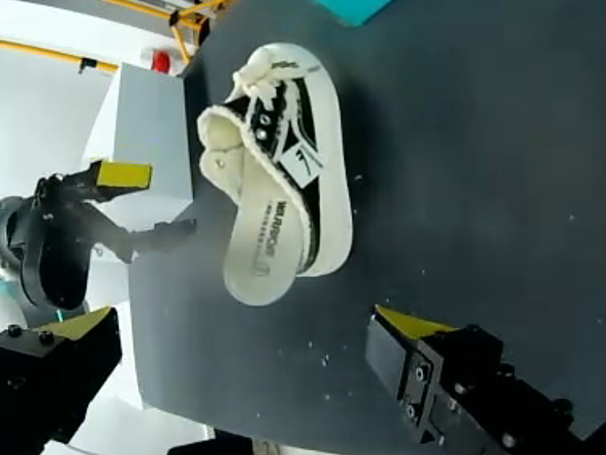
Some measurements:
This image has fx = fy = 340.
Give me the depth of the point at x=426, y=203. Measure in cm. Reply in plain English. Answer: Measured from the camera, the point at x=426, y=203 is 25.6 cm away.
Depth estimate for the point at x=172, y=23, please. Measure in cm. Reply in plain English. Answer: The point at x=172, y=23 sits 171.0 cm from the camera.
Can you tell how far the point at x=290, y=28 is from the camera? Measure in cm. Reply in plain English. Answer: The camera is separated from the point at x=290, y=28 by 39.0 cm.
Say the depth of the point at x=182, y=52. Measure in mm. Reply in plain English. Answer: The estimated depth of the point at x=182, y=52 from the camera is 1902 mm.
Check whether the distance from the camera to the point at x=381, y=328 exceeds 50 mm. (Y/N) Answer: Y
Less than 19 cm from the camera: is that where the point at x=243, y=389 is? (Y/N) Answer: N
